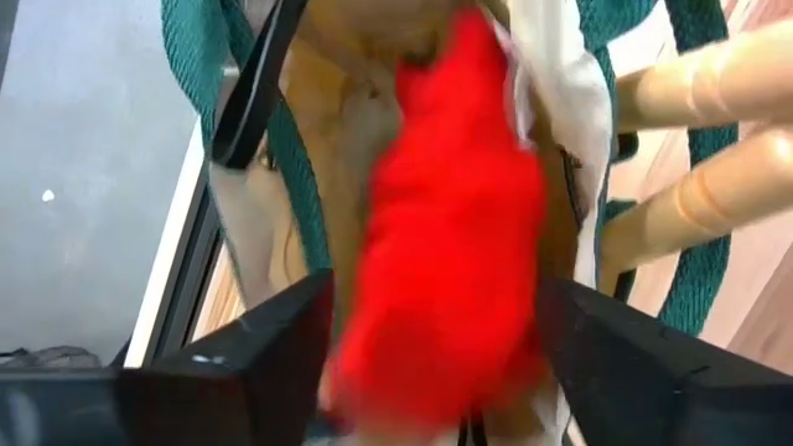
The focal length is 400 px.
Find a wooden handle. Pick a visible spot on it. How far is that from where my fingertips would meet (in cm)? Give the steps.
Where the fingertips would meet: pixel (436, 296), depth ≈ 11.0 cm
Wooden handle: pixel (725, 84), depth ≈ 7.9 cm
Forward = object depth - fingertip depth = 7.9 - 11.0 = -3.1 cm
Right of the fingertips ≈ 5.5 cm
Down from the fingertips ≈ -4.7 cm
Distance = √(forward² + right² + down²) = √((-3.1)² + 5.5² + (-4.7)²) = 7.9 cm
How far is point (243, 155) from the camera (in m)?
0.118
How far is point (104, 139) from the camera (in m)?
1.211
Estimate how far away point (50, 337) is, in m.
1.359
